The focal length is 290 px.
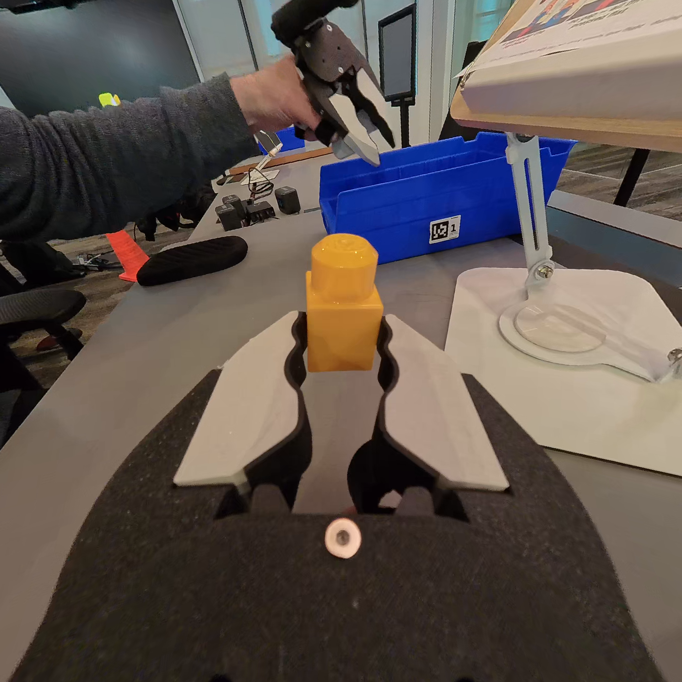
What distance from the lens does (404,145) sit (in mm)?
1710

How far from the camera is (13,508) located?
203mm

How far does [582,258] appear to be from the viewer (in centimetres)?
32.9

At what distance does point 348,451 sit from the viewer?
7.69 inches

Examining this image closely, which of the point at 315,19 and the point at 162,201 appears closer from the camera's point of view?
the point at 315,19

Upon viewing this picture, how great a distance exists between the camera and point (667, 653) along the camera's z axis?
0.110 meters

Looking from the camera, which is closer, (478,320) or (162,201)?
(478,320)

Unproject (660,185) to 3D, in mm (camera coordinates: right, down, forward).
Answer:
(2463, -1197, 2208)

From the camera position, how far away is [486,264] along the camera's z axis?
0.352 m

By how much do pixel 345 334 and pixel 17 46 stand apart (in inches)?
172.35

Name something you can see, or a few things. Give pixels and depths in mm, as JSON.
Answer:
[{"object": "glossy yellow plastic single-stud block", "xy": [341, 314], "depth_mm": 117}, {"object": "grey tabletop", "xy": [147, 350], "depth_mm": 328}, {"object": "dark grey knit sleeve", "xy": [111, 158], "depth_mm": 340}]

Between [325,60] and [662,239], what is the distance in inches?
17.29

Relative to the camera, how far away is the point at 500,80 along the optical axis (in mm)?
164

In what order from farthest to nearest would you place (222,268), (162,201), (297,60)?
(222,268) → (162,201) → (297,60)

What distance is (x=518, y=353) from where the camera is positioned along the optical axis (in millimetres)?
232

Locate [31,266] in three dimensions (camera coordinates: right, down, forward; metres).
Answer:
(-2.873, -0.695, 2.659)

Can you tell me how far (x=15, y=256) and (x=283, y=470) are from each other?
12.853 ft

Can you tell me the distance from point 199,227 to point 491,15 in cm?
532.5
